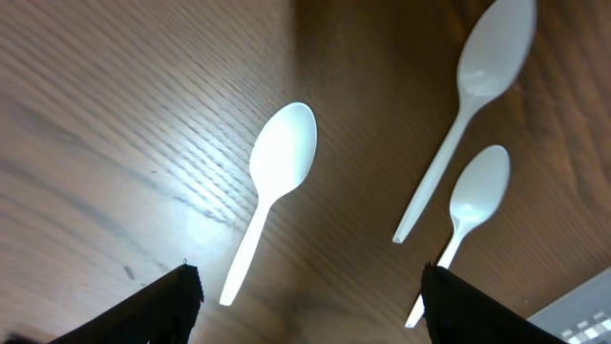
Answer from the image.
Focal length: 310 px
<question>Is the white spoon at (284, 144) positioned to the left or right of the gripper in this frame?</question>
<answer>left</answer>
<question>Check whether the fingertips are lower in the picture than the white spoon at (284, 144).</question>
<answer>yes</answer>
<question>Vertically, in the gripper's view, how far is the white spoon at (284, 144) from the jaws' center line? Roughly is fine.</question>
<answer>up: 3 millimetres</answer>
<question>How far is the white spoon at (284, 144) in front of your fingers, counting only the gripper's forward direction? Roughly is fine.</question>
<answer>109 millimetres</answer>
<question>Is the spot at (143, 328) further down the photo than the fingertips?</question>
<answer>yes</answer>
